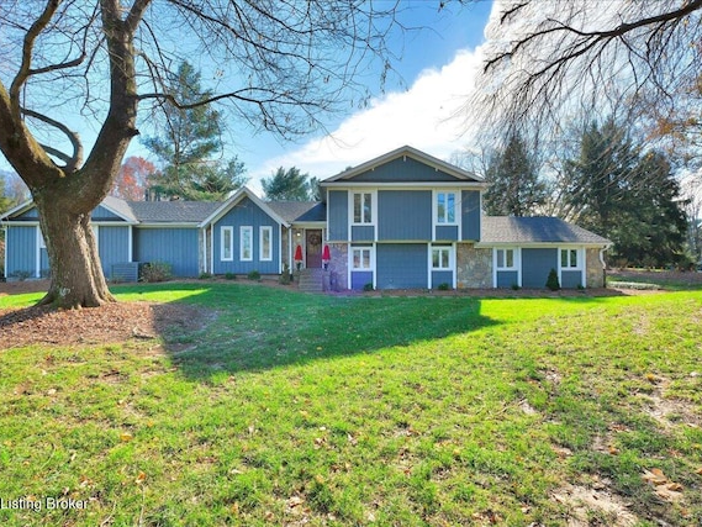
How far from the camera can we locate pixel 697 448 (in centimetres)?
316

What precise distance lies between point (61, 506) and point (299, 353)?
3641mm

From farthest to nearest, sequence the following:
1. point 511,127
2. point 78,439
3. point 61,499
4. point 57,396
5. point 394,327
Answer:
point 394,327, point 511,127, point 57,396, point 78,439, point 61,499

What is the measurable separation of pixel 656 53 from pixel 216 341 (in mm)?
7917

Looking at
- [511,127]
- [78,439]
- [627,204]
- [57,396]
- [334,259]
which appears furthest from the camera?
[627,204]

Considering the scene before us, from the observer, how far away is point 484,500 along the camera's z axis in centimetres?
261

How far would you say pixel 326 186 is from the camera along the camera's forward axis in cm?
1623

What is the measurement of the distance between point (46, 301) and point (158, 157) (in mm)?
4276

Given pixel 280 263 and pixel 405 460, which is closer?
pixel 405 460

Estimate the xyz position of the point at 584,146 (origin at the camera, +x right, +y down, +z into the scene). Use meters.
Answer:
(3.92, -1.97, 5.95)

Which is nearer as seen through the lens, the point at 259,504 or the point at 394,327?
the point at 259,504

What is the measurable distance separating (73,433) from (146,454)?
34.4 inches

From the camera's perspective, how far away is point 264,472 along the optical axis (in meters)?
2.83

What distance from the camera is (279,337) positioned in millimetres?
6843

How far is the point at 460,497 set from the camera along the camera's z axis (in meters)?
2.63

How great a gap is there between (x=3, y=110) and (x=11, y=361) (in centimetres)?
455

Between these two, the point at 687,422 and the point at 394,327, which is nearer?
the point at 687,422

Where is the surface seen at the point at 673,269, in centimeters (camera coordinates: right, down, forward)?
(2761, 54, 3047)

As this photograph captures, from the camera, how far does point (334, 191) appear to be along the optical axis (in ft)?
54.1

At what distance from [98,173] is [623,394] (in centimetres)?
954

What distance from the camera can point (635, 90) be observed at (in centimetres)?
485

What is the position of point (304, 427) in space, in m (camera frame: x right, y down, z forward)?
(-0.47, 1.65, 3.48)

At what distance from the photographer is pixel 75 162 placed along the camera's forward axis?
8.00 m
